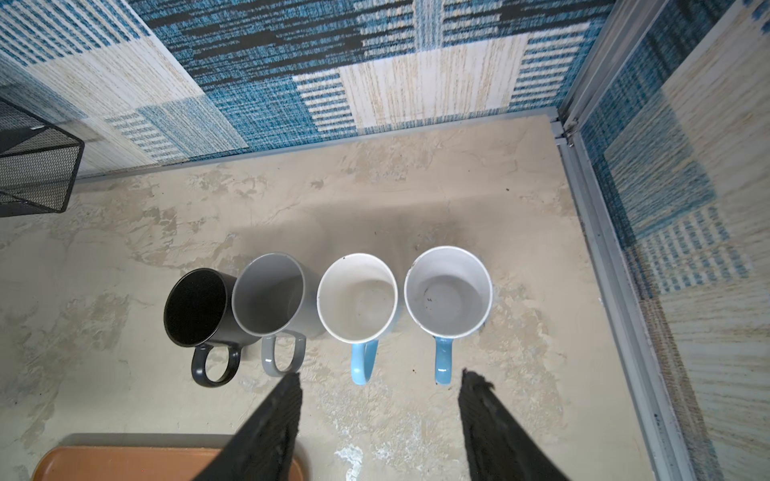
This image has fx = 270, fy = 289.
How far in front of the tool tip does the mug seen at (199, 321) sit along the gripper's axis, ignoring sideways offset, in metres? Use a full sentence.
The fingertips would come level with the mug seen at (199, 321) after a forward move of 0.203 metres.
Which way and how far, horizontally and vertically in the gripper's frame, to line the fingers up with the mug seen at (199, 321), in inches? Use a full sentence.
It's 9.0 inches to the left and 6.2 inches down in the gripper's frame.
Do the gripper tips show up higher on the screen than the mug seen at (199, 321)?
No.
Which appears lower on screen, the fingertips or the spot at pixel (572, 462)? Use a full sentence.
The spot at pixel (572, 462) is lower in the photo.
